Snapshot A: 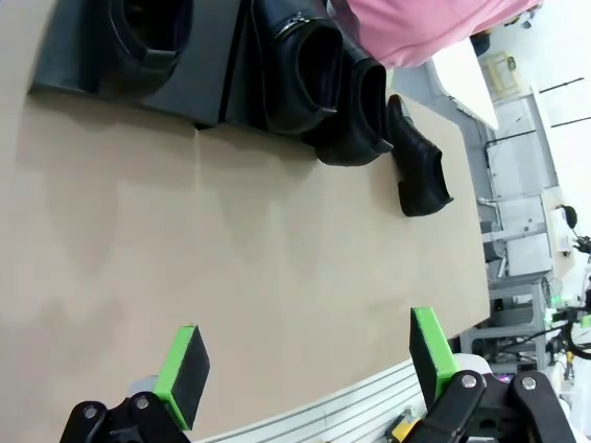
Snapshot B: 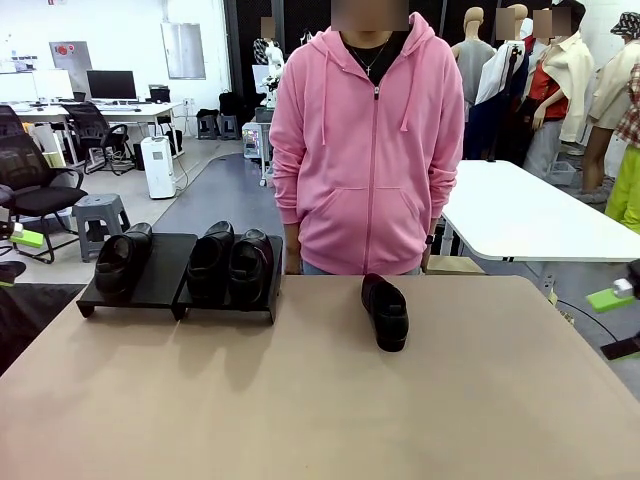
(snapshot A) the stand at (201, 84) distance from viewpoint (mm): 394
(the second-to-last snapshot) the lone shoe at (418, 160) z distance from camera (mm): 724
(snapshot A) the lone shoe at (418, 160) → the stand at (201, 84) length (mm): 482
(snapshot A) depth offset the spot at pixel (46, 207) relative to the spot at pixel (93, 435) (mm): 244
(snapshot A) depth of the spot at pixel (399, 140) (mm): 758
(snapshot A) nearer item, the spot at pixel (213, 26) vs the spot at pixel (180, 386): spot at pixel (180, 386)
